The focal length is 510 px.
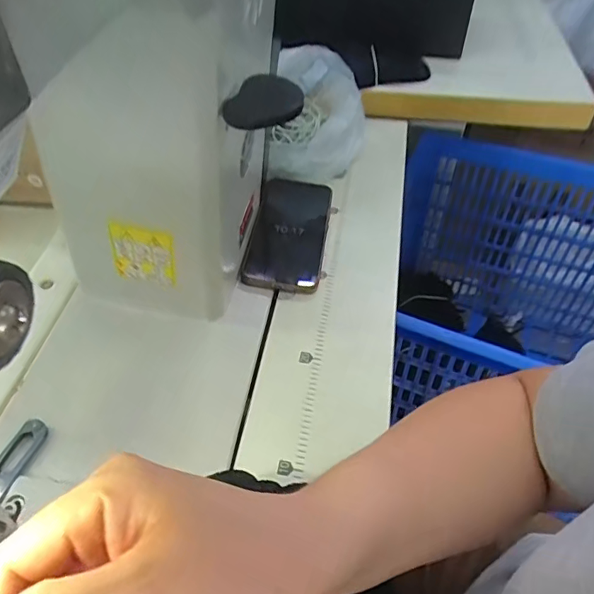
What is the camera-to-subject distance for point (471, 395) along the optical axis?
1.063ft

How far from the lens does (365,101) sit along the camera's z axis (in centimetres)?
72.4

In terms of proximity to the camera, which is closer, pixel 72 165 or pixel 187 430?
pixel 72 165

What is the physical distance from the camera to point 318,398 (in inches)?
16.47

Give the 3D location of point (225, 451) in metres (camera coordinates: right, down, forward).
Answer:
(-0.054, 0.118, 0.388)

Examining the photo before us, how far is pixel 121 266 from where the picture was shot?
1.350 feet

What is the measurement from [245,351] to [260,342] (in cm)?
1.7

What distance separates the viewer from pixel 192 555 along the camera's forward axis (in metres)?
0.163

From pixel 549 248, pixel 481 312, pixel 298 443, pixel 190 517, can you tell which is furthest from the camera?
pixel 481 312

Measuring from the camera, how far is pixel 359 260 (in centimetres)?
57.6

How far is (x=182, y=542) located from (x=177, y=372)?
26.9 cm

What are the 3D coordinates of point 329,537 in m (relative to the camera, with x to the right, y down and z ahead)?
(0.013, 0.094, 0.198)

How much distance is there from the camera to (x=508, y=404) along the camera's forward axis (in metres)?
0.318

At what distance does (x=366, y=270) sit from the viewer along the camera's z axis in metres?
0.577

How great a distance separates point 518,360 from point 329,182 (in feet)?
1.032

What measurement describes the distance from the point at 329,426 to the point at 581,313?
871 mm

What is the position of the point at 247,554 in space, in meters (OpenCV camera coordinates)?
(-0.017, 0.086, 0.171)

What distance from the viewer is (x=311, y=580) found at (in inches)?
7.31

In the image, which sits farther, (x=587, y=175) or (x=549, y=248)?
(x=549, y=248)

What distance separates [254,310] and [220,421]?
0.365 ft

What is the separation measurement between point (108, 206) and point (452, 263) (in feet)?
3.023

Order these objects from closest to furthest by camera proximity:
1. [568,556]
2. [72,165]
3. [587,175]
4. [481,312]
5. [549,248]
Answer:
[568,556], [72,165], [587,175], [549,248], [481,312]

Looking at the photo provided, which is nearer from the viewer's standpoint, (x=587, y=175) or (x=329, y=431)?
(x=329, y=431)
